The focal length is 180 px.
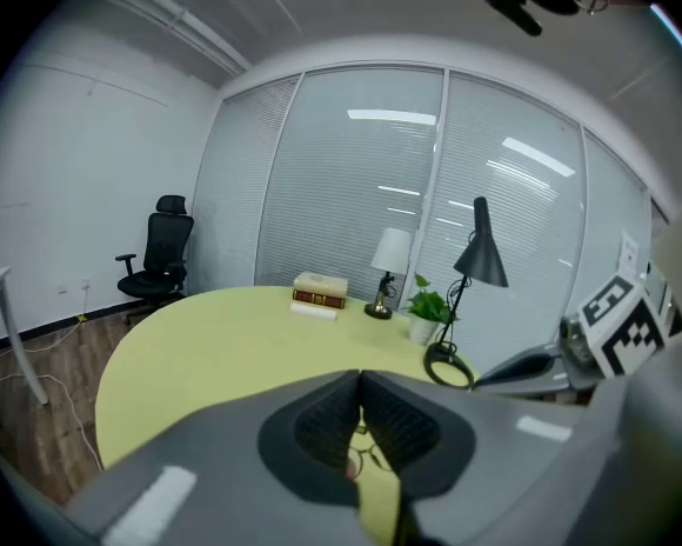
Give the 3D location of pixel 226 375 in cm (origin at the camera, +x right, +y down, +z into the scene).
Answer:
(-22.8, 19.7, 28.6)

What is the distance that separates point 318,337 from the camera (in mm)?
506

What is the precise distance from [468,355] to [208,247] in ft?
7.74

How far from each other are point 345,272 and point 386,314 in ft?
1.43

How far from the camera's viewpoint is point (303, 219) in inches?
45.63

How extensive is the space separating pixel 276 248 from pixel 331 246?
16.77 inches

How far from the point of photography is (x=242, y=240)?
1.37 metres

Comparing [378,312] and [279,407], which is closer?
[279,407]

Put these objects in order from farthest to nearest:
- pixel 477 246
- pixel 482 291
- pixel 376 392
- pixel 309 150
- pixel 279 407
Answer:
pixel 309 150 > pixel 482 291 > pixel 477 246 > pixel 376 392 > pixel 279 407

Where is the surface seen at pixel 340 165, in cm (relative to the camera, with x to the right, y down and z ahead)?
(-1.2, -68.7, 104.0)

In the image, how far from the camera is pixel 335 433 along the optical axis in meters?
0.07

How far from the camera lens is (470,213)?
2.680ft

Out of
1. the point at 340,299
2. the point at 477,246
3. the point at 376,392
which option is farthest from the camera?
the point at 340,299

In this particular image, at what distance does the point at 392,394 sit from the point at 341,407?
1.05 inches

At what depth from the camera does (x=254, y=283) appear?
136.4 cm

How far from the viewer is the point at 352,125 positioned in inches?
38.77

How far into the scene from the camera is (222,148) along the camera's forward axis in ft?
4.62

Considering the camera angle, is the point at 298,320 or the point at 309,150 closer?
the point at 298,320

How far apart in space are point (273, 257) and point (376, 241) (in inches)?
29.71

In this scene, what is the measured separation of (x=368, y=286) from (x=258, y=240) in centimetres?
90.6

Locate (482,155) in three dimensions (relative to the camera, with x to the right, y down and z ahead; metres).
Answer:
(0.808, -0.702, 0.746)

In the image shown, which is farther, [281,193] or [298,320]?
[281,193]

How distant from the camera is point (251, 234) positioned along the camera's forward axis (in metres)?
1.33
